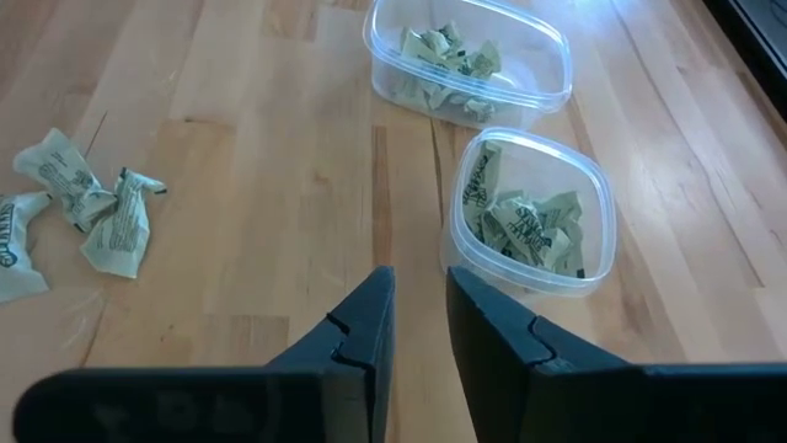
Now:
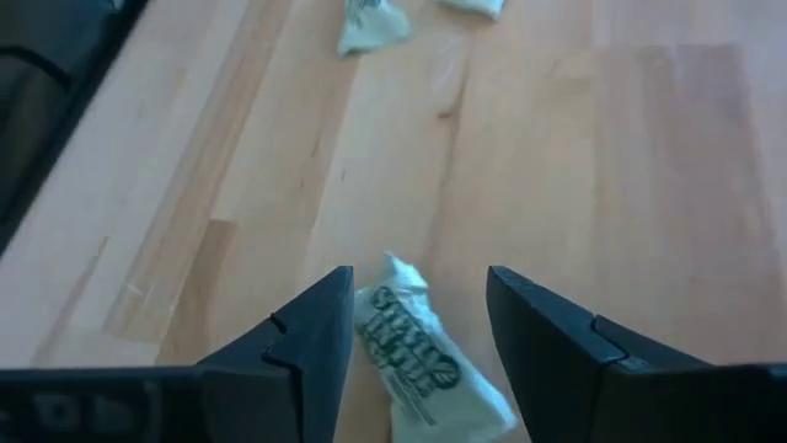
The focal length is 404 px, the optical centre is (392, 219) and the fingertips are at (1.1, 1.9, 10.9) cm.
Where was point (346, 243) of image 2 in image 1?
out of view
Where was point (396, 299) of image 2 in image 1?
out of view
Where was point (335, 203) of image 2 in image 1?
out of view
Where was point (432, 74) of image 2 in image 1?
[65, 332]
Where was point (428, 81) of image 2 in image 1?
[59, 340]
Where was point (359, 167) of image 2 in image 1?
out of view
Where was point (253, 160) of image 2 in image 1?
out of view
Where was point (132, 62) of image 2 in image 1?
out of view
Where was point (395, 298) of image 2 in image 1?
out of view
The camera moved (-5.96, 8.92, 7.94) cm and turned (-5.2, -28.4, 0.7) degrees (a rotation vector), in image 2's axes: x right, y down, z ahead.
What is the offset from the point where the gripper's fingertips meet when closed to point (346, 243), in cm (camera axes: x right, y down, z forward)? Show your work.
Same point in image 1: out of view, so can't triangulate
Depth by eye ≈ 13.3 cm
Right of the camera = (x - centre x) · depth / focal length = (346 - 392) · 13.3 / 404 = -1.5 cm
Down from the camera = (y - centre y) · depth / focal length = (243 - 219) · 13.3 / 404 = 0.8 cm
Offset = (right, down, depth) - fingertips = (-1.5, 0.8, 13.3) - (1.1, 1.9, 10.9) = (-2.6, -1.1, 2.4) cm
Between the fingers? no
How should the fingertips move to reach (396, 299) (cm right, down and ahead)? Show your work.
Same point in image 1: out of view, so can't triangulate
Depth by eye ≈ 11.4 cm
Right of the camera = (x - centre x) · depth / focal length = (396 - 392) · 11.4 / 404 = 0.1 cm
Down from the camera = (y - centre y) · depth / focal length = (299 - 219) · 11.4 / 404 = 2.3 cm
Offset = (right, down, depth) - fingertips = (0.1, 2.3, 11.4) - (1.1, 1.9, 10.9) = (-1.0, 0.4, 0.5) cm
Between the fingers? yes
